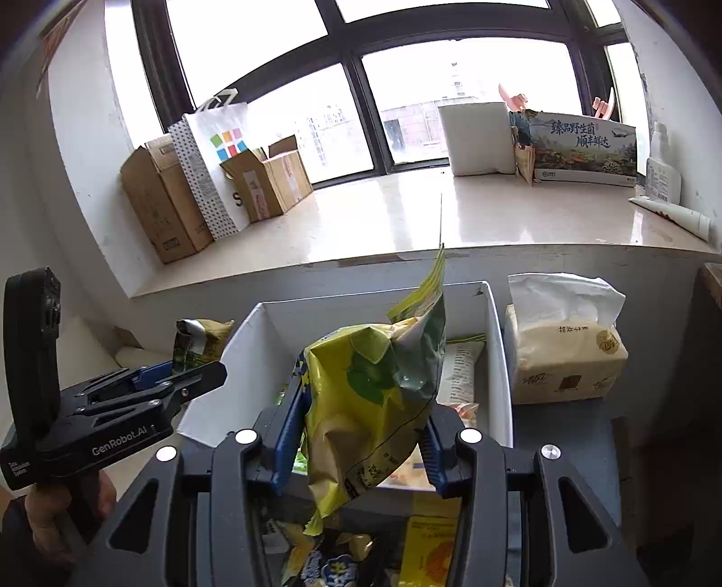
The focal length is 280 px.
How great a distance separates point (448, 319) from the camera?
29.9 cm

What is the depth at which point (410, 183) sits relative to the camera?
619mm

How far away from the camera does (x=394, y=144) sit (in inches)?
29.27

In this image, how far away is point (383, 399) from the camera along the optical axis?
0.085m

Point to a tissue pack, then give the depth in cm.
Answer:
(564, 357), 20.8 cm

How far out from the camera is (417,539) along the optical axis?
0.175m

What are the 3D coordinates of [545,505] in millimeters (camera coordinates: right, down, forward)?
(46, 47, 43)

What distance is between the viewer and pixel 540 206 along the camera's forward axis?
35.3 centimetres

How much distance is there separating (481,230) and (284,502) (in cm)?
41.4

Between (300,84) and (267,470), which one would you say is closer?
(267,470)

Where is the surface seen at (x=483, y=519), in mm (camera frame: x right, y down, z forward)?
(28, 45, 43)

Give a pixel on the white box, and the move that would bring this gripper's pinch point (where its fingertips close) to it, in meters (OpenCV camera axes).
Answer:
(235, 361), offset (-0.146, 0.023, 0.179)

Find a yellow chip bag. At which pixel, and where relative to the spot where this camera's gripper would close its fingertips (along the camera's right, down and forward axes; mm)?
(366,398), offset (2, -9, -42)

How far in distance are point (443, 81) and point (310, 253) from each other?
0.676 m

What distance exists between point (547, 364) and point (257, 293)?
442mm

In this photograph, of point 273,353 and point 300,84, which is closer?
point 273,353

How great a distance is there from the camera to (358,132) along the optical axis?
74.2 cm

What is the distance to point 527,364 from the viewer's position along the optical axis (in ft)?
0.732

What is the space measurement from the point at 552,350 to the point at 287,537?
1.020 feet
